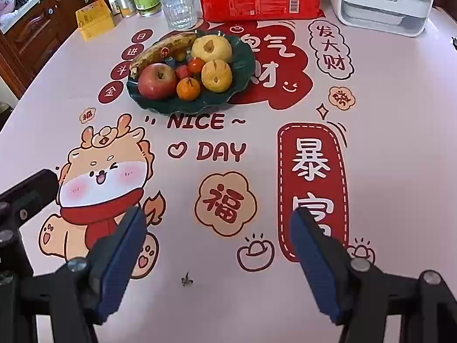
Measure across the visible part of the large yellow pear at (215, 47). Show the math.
True span ≈ 7.0 cm
Opposite edges: (191, 49), (230, 46)
Apparent span = √((230 - 191)² + (49 - 46)²) = 39 px
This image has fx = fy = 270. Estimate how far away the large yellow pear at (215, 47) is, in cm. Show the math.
Depth = focal length × true span / apparent span = 270 × 7.0 / 39 = 48.5 cm
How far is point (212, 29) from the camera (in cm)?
59.1
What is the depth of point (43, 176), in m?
0.123
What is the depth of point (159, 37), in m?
0.602
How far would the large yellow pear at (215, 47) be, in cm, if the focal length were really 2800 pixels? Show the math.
Depth = focal length × true span / apparent span = 2800 × 7.0 / 39 = 502.6 cm
